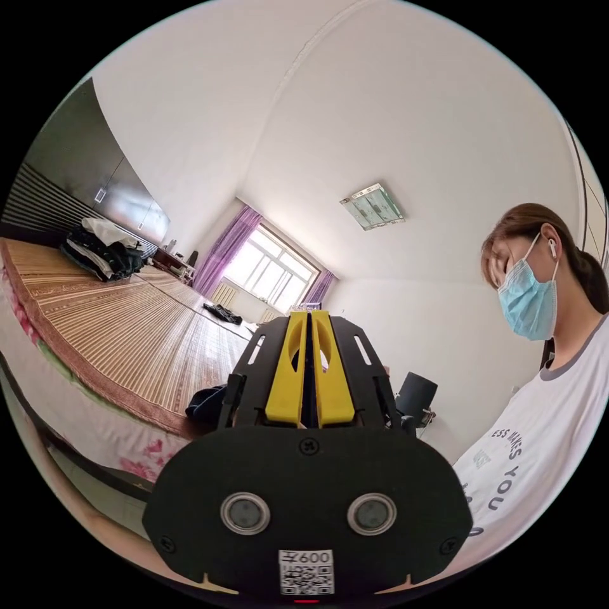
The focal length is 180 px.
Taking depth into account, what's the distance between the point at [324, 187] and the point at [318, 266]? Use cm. 375.6 centimetres
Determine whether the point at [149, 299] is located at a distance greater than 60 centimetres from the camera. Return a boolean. true
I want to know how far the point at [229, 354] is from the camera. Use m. 1.141 metres
